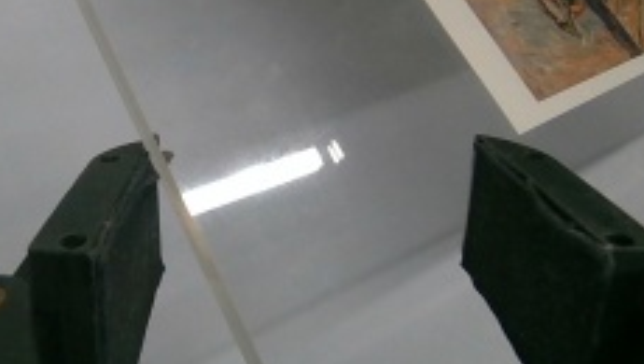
[INFO] camera depth of the spot at 558,278: 3.1 inches.
[INFO] nearer the camera, the spot at 452,91 or the spot at 121,32: The spot at 121,32.
[INFO] camera depth of the spot at 186,35: 7.5 inches.
[INFO] the spot at 343,71 z distance from camera: 8.4 inches.
[INFO] measured distance the spot at 121,32 to the spot at 452,91: 4.9 inches.
[INFO] the spot at 186,35 / the spot at 407,331 distance: 4.4 inches.
[INFO] range to the spot at 371,43: 9.0 inches.
